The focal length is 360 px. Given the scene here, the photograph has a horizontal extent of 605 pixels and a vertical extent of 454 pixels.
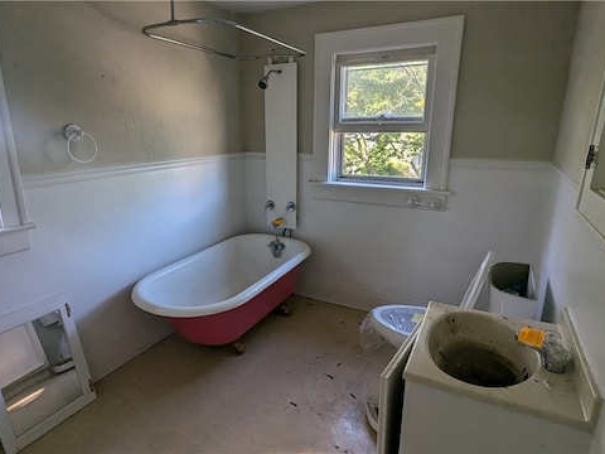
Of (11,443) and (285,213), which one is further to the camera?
(285,213)

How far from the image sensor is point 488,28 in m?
2.18

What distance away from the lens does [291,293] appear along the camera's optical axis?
2.94 metres

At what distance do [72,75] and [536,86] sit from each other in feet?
8.34

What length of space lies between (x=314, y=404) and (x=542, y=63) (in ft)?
7.51

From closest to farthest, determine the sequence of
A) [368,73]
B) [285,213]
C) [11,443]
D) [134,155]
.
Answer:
[11,443]
[134,155]
[368,73]
[285,213]

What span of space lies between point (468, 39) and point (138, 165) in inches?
85.0

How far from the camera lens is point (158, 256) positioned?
94.0 inches

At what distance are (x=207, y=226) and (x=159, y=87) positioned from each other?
1092 mm

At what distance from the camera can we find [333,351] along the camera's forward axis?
240 centimetres

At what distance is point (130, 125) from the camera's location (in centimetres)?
205

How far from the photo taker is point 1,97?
1448 millimetres

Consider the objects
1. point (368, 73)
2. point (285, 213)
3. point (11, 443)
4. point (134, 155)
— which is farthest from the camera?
point (285, 213)

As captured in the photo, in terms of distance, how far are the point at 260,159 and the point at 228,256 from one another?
88cm

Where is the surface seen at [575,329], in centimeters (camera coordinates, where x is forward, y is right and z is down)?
(112, 81, 31)

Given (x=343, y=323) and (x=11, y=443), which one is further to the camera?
(x=343, y=323)

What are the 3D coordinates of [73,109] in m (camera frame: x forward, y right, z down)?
(1.74, -1.18, -0.61)

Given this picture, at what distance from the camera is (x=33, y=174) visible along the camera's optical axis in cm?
160

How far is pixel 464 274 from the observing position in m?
2.59

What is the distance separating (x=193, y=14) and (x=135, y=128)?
3.12 feet

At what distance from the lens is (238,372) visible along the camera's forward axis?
215 cm

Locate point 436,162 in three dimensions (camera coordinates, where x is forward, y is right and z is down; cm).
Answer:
(247, 90, -44)

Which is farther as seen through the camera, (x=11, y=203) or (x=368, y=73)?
(x=368, y=73)
